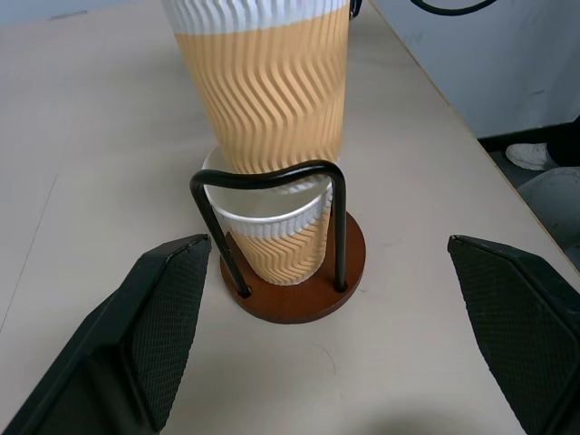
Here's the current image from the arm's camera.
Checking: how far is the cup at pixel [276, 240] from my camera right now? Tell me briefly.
Around 184 millimetres.

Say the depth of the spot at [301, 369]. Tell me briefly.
220 millimetres, roughly.

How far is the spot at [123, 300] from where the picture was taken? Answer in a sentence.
It's about 66 millimetres away.

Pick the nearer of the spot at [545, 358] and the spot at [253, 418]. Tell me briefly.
Closer: the spot at [545, 358]

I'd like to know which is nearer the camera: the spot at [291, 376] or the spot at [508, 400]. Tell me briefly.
the spot at [508, 400]

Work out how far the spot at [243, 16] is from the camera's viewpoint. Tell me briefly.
Roughly 104 millimetres from the viewpoint.

